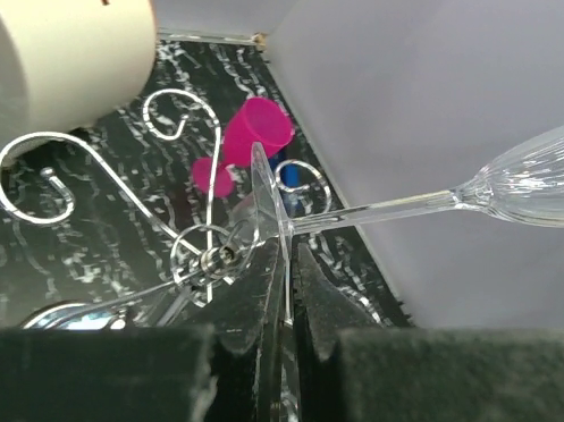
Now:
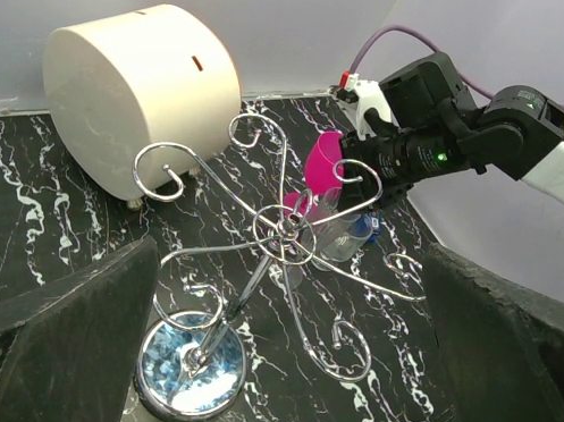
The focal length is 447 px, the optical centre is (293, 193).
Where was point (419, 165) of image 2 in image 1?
moved
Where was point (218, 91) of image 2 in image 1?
[126, 32]
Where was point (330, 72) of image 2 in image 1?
[255, 19]
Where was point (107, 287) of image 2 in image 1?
on the gripper
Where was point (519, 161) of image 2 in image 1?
moved
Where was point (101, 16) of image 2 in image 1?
out of view
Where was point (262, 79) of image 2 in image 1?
[179, 16]
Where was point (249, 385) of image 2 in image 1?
hidden
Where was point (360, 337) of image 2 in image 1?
hidden
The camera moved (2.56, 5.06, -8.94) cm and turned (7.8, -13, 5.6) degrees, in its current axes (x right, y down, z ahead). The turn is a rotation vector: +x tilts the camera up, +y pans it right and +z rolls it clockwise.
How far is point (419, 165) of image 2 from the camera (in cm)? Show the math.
In image 1: it moved, so can't triangulate
Depth ≈ 47.1 cm
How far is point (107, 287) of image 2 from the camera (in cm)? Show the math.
In image 1: it moves with the camera, so can't triangulate
Depth ≈ 11.0 cm
